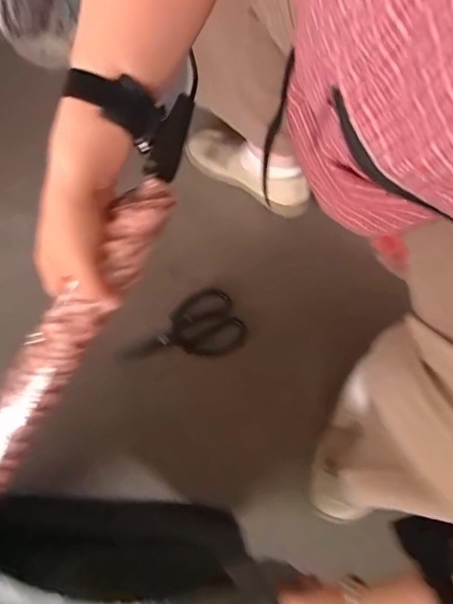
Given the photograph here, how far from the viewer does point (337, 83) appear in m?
0.235

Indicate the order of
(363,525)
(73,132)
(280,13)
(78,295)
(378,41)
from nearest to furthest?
(378,41)
(73,132)
(78,295)
(280,13)
(363,525)

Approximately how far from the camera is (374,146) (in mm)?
223

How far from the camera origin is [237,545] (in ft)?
1.628

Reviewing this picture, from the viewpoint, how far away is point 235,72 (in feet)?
1.992

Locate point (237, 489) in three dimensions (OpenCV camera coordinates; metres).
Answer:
(0.012, 0.263, 0.570)

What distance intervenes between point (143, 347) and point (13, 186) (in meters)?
0.474

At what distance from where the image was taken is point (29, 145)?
2.719 ft

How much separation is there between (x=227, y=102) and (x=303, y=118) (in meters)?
0.254

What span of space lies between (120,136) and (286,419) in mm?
457

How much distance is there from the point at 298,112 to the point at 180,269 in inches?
14.35

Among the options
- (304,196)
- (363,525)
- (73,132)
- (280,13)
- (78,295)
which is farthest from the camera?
(304,196)

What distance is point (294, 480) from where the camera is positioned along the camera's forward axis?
0.579 metres

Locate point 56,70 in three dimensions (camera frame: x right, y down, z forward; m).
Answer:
(-0.316, -0.420, 0.776)

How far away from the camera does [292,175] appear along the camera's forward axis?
0.727 m

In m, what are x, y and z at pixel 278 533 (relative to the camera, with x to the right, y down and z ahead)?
(0.075, 0.350, 0.619)

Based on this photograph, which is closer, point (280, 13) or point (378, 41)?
point (378, 41)

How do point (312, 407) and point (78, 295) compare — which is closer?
point (78, 295)

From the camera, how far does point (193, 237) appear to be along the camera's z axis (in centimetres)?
77.2

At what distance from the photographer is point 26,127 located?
0.809 meters

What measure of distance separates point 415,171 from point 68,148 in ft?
0.828

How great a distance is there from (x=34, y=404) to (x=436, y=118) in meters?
0.395

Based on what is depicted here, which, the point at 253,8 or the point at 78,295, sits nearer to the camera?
the point at 78,295
